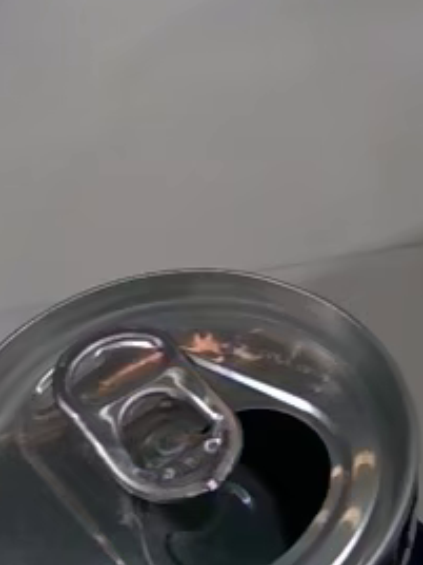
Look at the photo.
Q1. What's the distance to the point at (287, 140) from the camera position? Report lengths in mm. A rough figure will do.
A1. 323 millimeters

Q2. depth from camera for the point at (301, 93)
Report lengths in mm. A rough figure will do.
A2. 348 millimeters

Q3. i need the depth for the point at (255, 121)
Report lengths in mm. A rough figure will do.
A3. 336 millimeters

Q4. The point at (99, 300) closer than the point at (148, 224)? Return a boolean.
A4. true

